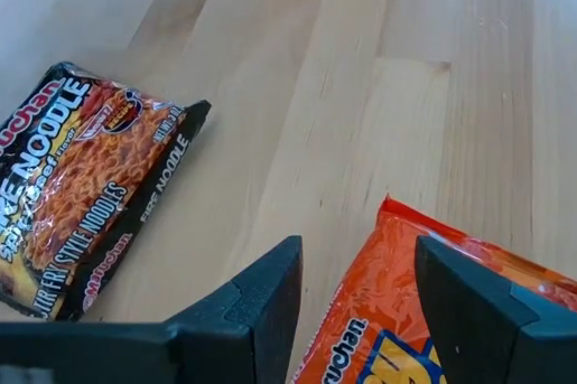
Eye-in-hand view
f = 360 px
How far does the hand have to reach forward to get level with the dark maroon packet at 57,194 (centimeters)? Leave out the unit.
7.6
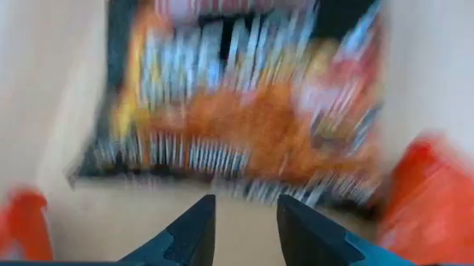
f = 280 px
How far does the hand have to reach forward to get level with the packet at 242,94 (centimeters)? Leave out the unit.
2.7
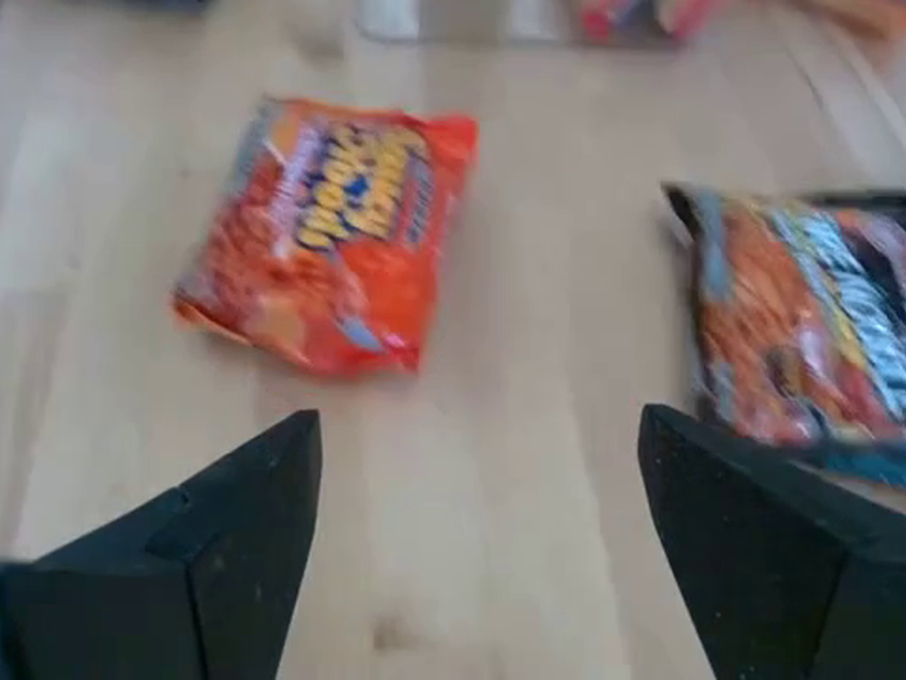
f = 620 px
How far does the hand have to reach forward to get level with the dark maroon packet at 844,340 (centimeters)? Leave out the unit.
13.2
